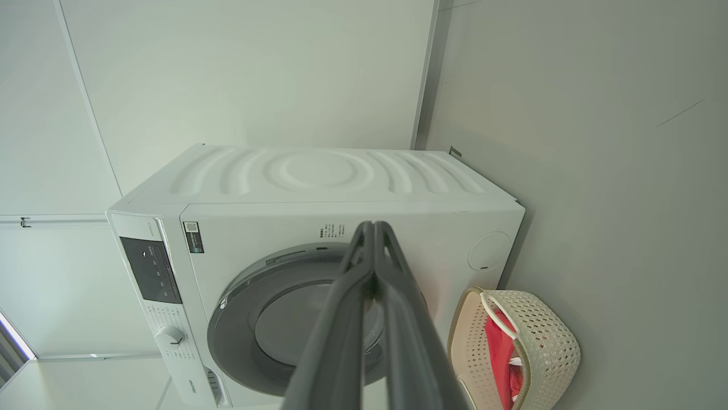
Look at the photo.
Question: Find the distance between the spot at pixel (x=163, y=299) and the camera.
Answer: 0.465 m

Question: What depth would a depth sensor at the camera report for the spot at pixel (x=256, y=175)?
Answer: 0.522 m

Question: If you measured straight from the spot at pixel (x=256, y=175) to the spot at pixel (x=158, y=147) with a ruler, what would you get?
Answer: 0.578 m

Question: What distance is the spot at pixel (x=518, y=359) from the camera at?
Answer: 0.483 m

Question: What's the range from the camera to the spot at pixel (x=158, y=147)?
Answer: 0.873 m

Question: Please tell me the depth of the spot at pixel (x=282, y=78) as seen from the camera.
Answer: 0.858 m

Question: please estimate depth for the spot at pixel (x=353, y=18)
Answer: 0.804 m

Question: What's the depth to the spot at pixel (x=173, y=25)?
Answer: 0.734 m

